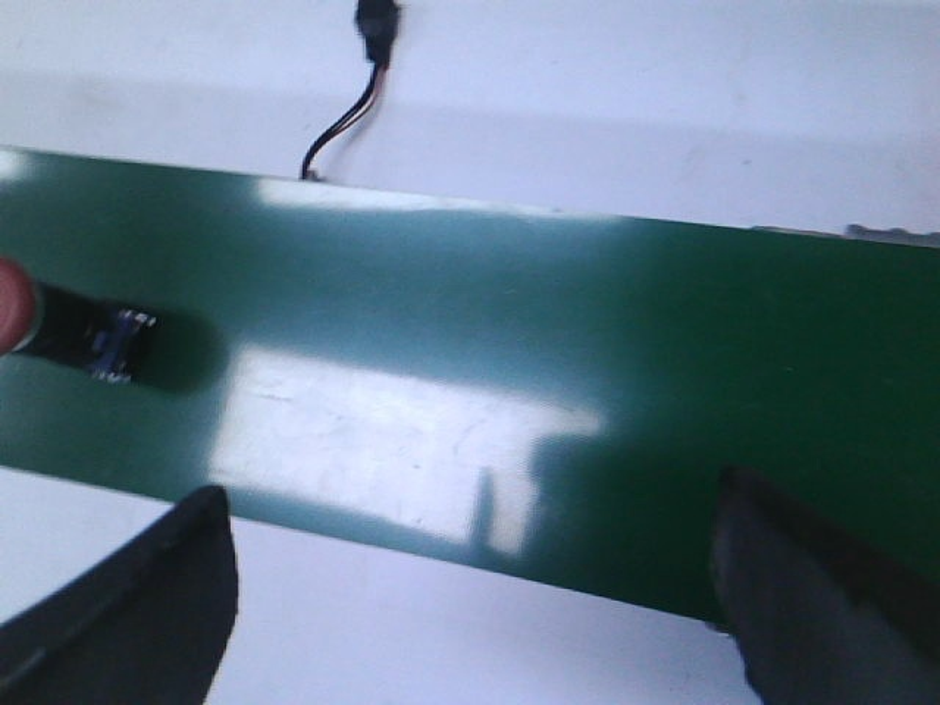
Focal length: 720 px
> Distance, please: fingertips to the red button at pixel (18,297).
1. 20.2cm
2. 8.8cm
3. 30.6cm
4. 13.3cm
1
